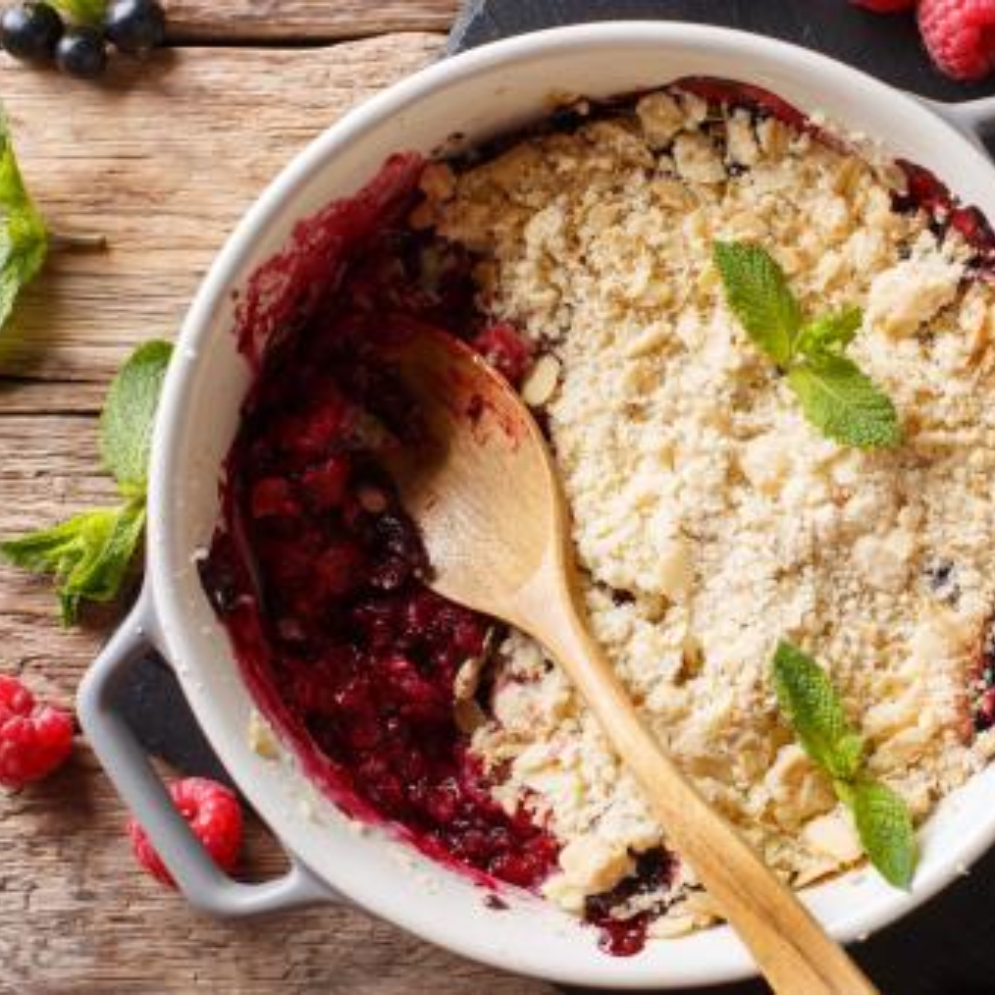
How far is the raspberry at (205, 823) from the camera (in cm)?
44.7
